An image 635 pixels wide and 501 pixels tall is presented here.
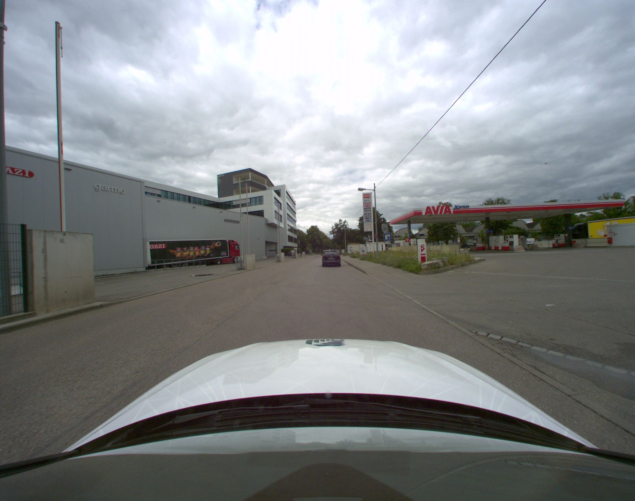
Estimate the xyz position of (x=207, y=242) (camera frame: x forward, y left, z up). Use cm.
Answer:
(3457, 1671, 100)

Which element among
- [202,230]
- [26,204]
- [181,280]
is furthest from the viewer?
[202,230]

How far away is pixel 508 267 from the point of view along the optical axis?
12376mm

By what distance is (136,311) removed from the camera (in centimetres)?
640

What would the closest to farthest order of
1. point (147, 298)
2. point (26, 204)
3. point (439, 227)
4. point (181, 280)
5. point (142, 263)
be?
1. point (147, 298)
2. point (181, 280)
3. point (26, 204)
4. point (142, 263)
5. point (439, 227)

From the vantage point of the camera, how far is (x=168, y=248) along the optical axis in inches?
1150

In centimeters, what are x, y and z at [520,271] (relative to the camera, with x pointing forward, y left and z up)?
(1110, -930, -102)

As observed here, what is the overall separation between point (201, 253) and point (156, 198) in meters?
9.22

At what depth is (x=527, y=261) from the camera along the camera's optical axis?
1540 centimetres

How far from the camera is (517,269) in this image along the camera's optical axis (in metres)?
11.8

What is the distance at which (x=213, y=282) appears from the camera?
1249cm

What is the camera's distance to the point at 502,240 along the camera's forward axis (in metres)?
29.4

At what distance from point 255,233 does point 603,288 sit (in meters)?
49.9

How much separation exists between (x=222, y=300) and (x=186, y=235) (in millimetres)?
33409

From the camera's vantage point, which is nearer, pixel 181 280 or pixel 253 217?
pixel 181 280

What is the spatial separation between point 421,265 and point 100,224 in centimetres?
2741

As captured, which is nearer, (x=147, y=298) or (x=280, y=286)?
(x=147, y=298)

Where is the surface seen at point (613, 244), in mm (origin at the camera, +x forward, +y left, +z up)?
(27786, -34096, 591)

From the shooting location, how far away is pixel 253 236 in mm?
50484

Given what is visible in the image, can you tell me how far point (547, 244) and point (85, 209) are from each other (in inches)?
2249

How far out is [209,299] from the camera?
7.71m

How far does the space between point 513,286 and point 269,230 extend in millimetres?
54821

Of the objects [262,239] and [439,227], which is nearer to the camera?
[262,239]
